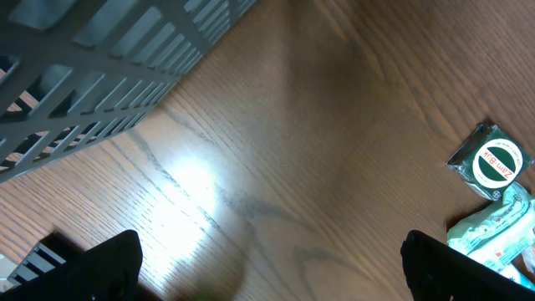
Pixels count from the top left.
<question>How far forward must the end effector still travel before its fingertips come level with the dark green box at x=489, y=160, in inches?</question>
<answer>About 7.5 inches, forward only.</answer>
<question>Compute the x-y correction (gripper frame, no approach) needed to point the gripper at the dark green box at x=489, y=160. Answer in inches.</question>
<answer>Shift 9.6 inches right and 2.6 inches down.</answer>
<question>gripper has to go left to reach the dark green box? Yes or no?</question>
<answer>no</answer>
